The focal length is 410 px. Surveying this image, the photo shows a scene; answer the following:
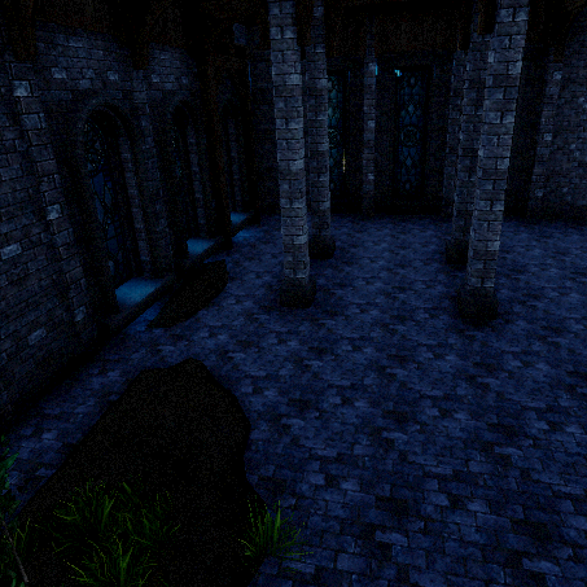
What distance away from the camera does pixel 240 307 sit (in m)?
9.88

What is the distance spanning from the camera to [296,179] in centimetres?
845

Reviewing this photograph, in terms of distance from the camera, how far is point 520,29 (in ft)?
21.1

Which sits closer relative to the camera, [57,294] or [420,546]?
[420,546]

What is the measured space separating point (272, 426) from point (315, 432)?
65 centimetres

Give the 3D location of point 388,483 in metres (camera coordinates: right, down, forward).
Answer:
(1.20, 2.36, 5.45)

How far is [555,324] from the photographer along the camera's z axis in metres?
8.48

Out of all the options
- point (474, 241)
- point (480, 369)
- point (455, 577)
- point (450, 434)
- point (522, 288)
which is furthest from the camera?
point (522, 288)

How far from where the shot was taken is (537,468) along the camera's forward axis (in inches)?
217

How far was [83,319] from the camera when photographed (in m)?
7.96

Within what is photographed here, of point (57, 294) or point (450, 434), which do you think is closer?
point (450, 434)

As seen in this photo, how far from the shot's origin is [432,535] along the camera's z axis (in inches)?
191

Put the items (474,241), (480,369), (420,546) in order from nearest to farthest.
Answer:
(420,546) → (480,369) → (474,241)

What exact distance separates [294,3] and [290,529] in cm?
819

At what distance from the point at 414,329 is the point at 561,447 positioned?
3336mm

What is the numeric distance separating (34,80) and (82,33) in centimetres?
165

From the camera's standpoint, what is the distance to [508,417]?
248 inches

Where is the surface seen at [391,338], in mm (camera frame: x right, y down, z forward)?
(1973, 868, 8357)

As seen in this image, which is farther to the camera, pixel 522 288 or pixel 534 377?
pixel 522 288

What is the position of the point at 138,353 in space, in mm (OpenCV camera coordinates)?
(-3052, 1131, 8414)

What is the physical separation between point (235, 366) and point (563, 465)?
5.18m

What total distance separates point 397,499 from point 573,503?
6.69 ft

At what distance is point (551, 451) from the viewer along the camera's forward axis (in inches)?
225
